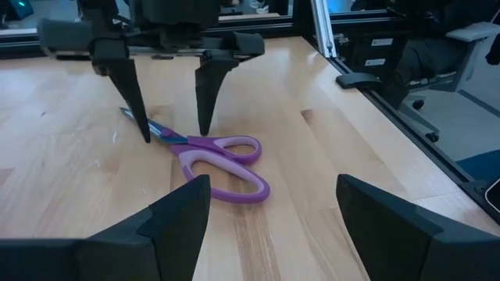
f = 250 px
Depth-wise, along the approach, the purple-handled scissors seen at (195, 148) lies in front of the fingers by 12.4 centimeters.
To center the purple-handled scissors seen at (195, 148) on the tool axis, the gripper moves 6.3 centimeters to the left and 3.0 centimeters down.
